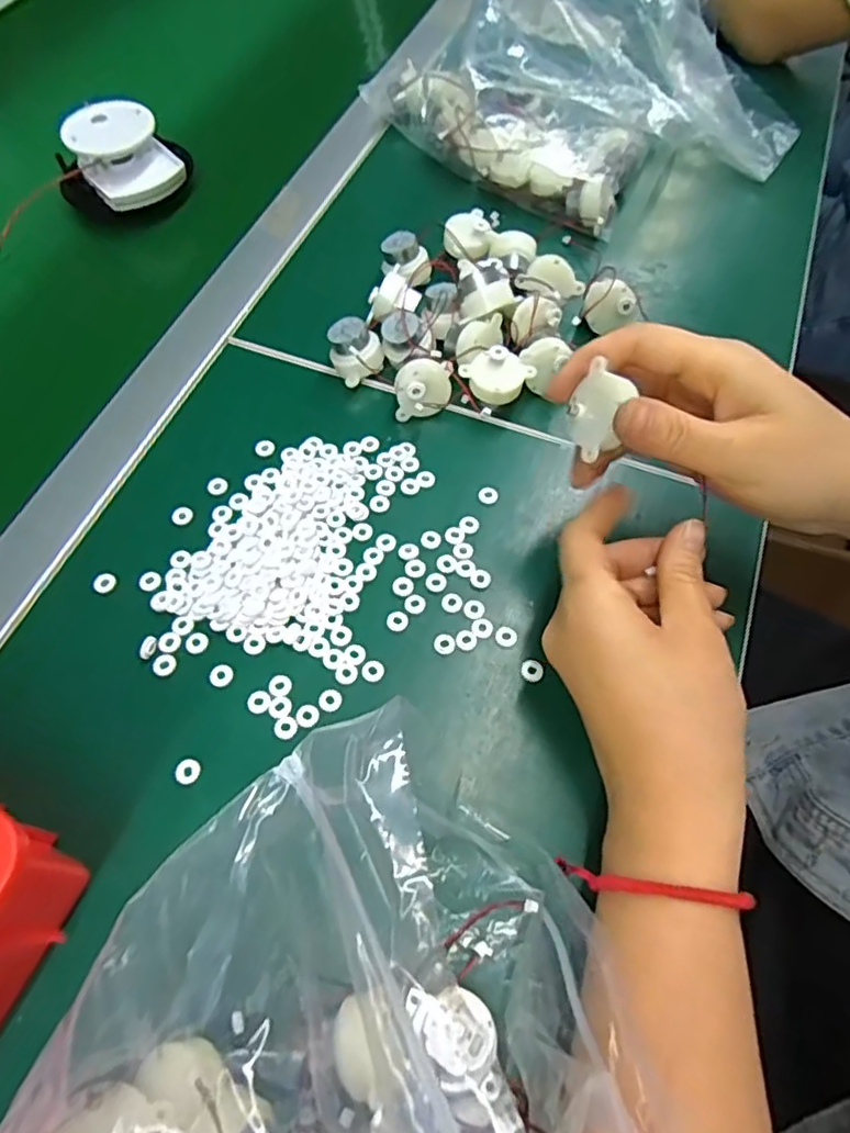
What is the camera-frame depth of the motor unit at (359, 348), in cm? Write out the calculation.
Opposite edges: (339, 319), (373, 376)
True size across the view ≈ 4.1 cm
Apparent size = √((373 − 339)² + (376 − 319)²) = 66 px
Focal length ≈ 650 px
Distance from the camera = focal length × true size ÷ apparent size = 650 × 4.1 ÷ 66 = 40.4 cm
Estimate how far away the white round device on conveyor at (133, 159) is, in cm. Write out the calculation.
Opposite edges: (57, 161), (192, 161)
True size across the view ≈ 9.8 cm
Apparent size = 192 − 57 = 135 px
Distance from the camera = focal length × true size ÷ apparent size = 650 × 9.8 ÷ 135 = 47.2 cm
